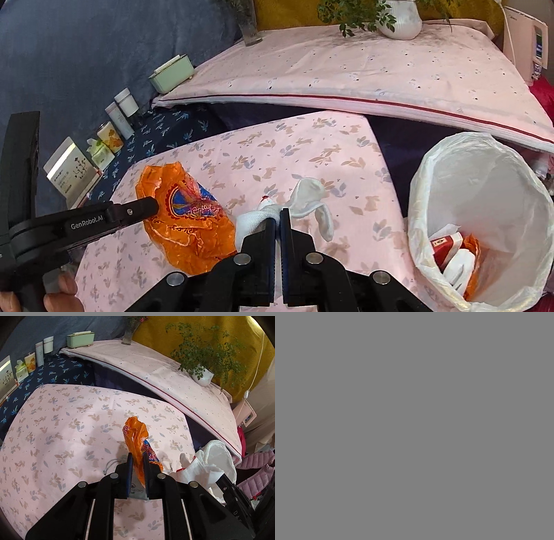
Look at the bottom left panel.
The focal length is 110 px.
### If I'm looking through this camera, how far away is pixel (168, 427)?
13.3 inches

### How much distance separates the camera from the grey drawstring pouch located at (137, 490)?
7.9 inches

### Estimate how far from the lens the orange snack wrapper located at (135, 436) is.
4.6 inches

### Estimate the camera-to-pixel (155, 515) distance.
6.9 inches

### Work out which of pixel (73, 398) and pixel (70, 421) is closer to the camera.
pixel (70, 421)

